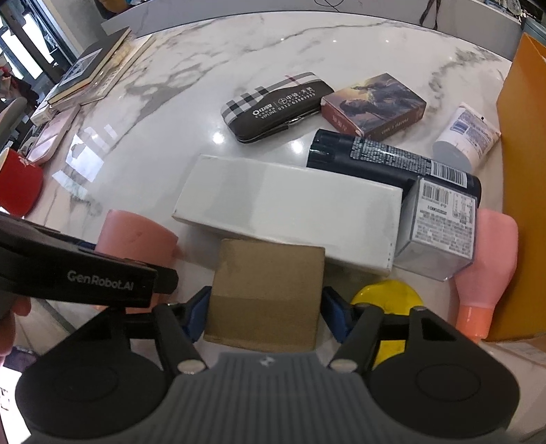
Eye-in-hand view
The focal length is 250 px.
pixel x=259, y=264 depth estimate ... 4.9 in
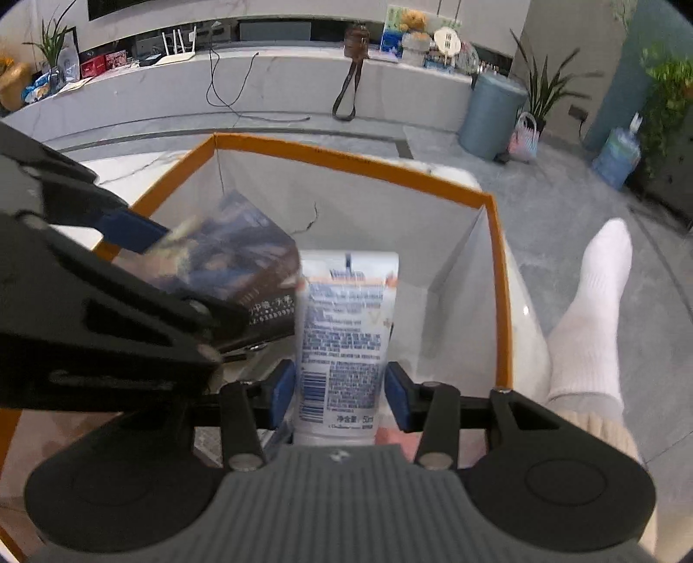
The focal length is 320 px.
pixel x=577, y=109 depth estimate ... 56.9 in
